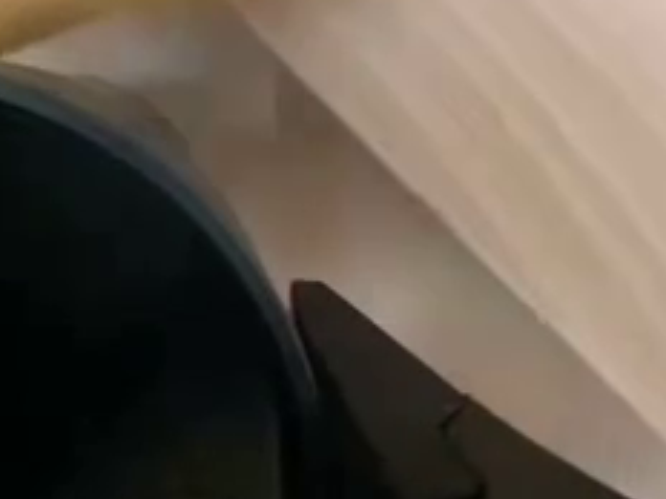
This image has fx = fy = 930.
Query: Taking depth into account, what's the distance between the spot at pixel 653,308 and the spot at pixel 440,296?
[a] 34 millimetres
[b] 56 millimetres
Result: [b] 56 millimetres
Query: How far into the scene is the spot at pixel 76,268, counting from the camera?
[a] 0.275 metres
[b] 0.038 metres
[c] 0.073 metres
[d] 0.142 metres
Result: [d] 0.142 metres
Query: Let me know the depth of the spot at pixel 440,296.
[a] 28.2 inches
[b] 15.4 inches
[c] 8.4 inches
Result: [c] 8.4 inches
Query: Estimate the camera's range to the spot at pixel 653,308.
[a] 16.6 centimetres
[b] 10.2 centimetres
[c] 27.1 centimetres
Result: [a] 16.6 centimetres
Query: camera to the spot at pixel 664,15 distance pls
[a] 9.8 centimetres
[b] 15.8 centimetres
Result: [b] 15.8 centimetres
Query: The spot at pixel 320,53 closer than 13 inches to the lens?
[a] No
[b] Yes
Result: [b] Yes
